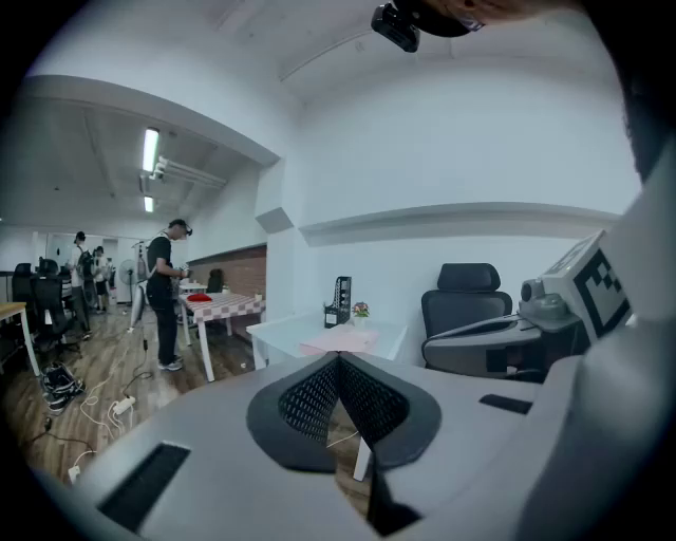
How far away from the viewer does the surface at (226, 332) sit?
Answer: 2.427 meters.
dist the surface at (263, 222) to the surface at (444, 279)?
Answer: 1.537 meters.
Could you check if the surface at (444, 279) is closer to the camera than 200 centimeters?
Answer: Yes.
